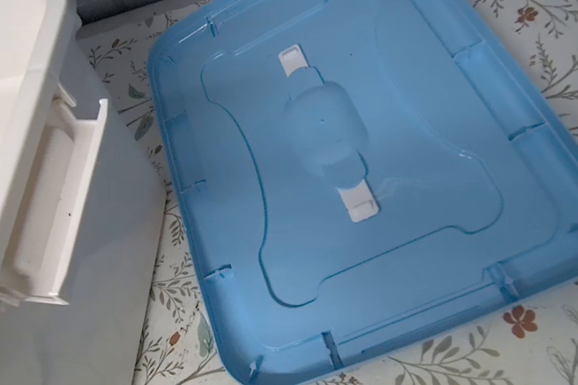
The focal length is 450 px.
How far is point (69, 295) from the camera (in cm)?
19.9
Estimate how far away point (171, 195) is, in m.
0.383
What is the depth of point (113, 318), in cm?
29.4
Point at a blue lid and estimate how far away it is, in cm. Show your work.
Position in the image: (391, 189)
Edge pixels: (182, 212), (525, 76)
Size in the image = sqrt((525 - 182)**2 + (212 - 76)**2) = 369 px
Real size ~ 25.1 cm
Distance from the camera = focal length * real size / size in the image = 450 * 25.1 / 369 = 30.6 cm
